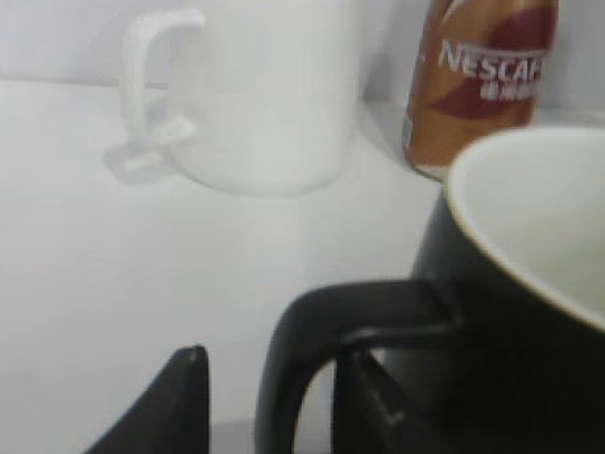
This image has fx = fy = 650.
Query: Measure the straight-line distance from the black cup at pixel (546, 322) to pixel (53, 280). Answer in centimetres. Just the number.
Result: 17.3
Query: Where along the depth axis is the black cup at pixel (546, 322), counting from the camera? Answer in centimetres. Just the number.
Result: 10.1
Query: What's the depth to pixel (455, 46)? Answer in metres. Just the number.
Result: 0.285
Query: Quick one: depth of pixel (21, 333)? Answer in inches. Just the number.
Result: 7.8
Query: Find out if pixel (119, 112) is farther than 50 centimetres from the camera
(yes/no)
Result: No.
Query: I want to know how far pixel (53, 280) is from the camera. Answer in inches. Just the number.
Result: 8.7
